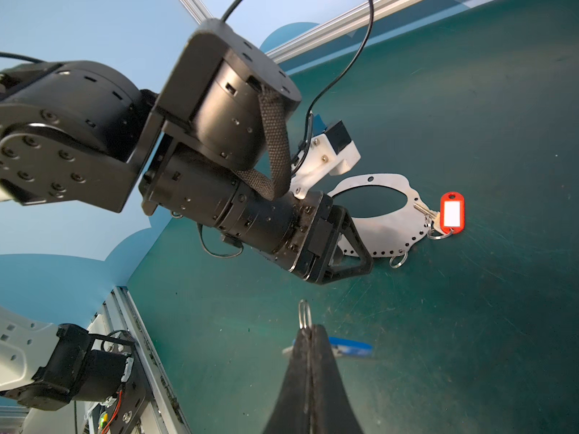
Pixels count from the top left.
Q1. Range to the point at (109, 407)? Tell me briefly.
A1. Approximately 43.3 centimetres.

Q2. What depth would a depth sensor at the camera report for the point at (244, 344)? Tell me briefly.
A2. 34.0 centimetres, roughly.

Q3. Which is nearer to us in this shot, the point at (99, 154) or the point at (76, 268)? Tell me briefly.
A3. The point at (99, 154), by the look of it.

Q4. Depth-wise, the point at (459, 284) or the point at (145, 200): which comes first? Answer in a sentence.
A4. The point at (145, 200) is in front.

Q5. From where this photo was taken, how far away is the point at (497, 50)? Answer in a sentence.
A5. The point at (497, 50) sits about 30.3 centimetres away.

